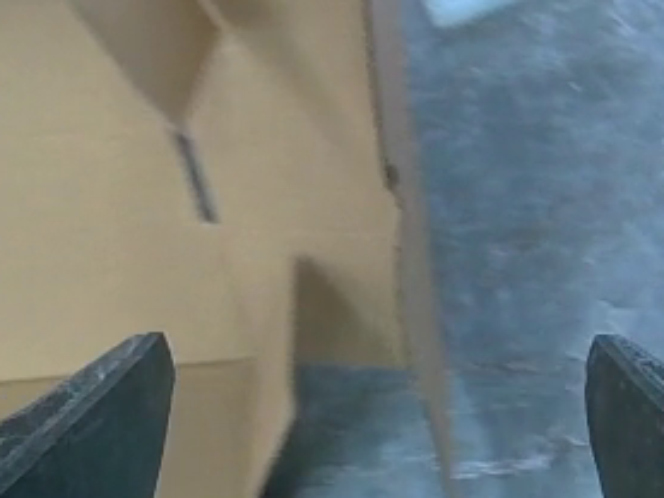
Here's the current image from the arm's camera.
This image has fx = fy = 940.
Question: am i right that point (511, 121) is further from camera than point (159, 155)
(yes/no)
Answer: yes

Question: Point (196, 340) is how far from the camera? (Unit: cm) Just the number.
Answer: 31.4

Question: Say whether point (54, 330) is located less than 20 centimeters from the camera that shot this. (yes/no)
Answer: no

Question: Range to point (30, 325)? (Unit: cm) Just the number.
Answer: 31.1

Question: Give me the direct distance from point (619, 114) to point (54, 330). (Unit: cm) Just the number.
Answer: 20.3

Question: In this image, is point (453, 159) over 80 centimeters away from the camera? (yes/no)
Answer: no

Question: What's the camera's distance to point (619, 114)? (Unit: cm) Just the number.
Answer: 31.9

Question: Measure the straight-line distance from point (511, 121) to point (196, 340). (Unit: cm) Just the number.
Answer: 13.1

